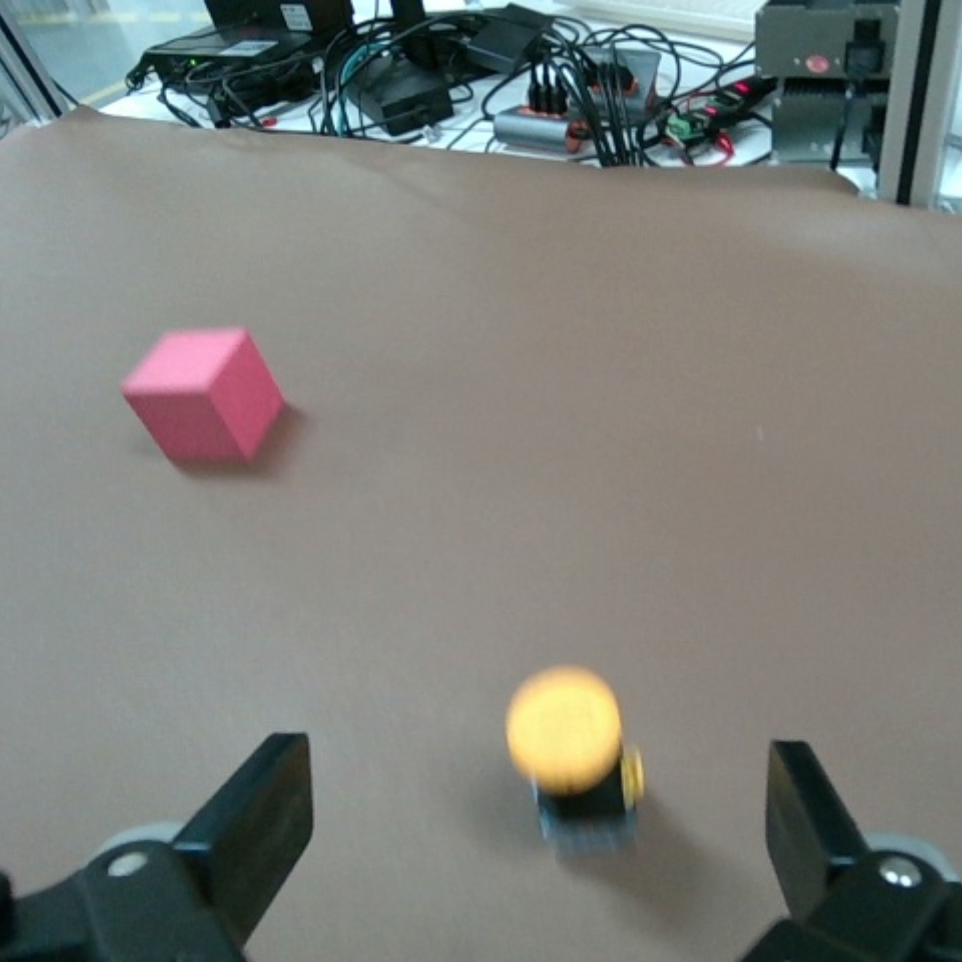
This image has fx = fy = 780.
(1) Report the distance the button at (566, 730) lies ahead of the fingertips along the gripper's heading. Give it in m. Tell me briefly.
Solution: To be level with the button at (566, 730), the gripper must still advance 0.084 m.
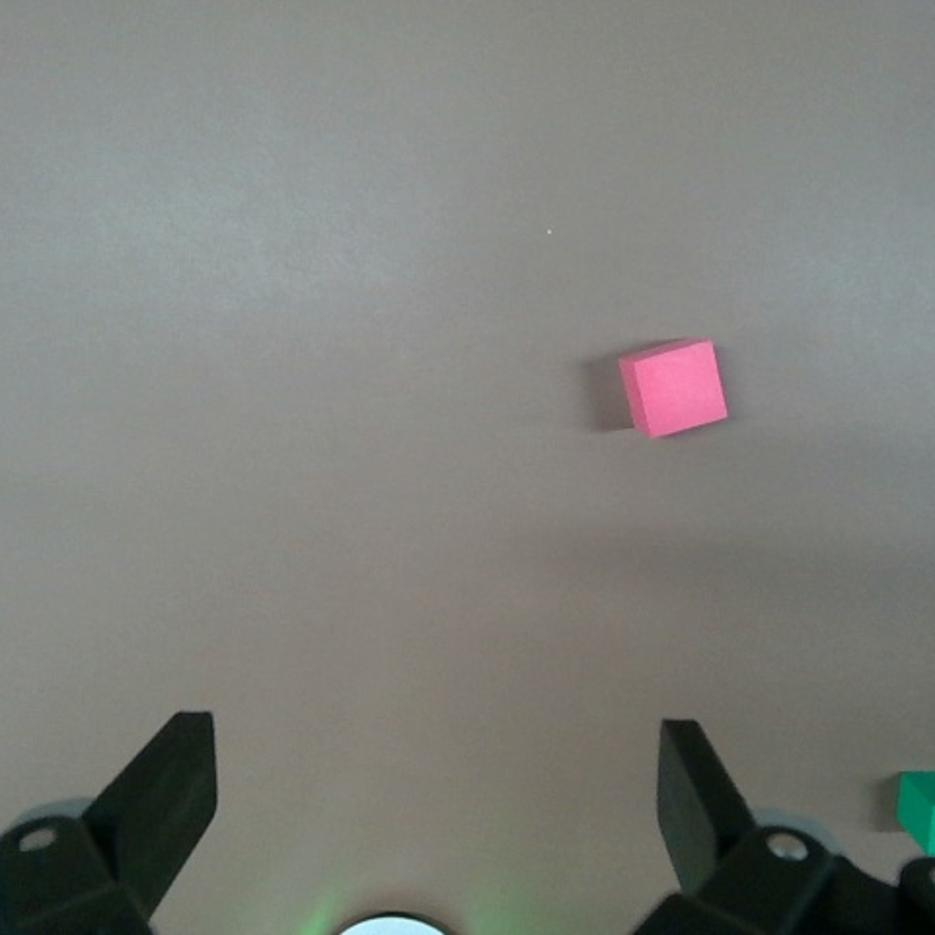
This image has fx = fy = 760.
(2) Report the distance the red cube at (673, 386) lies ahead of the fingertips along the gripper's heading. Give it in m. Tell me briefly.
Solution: To be level with the red cube at (673, 386), the gripper must still advance 0.401 m.
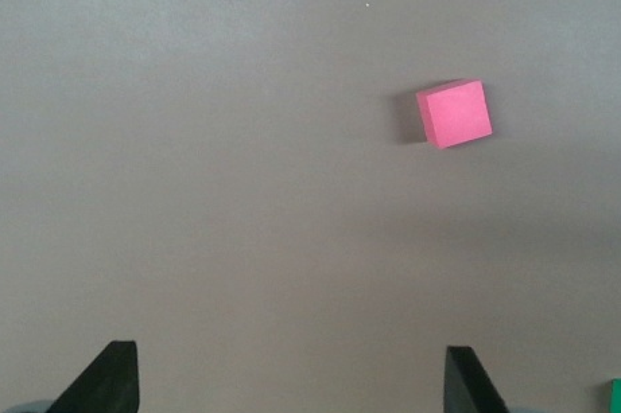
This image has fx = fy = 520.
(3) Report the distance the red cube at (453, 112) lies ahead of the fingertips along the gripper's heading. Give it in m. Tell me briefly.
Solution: To be level with the red cube at (453, 112), the gripper must still advance 0.396 m.
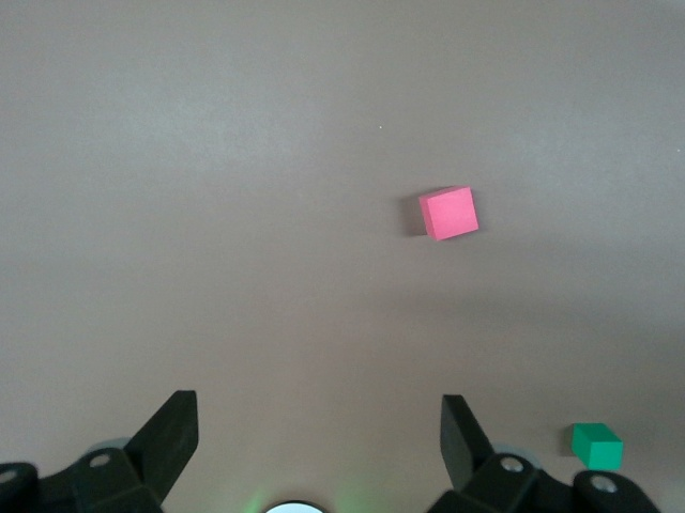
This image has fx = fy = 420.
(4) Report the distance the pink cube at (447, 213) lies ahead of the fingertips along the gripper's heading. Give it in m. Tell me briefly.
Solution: To be level with the pink cube at (447, 213), the gripper must still advance 0.401 m.
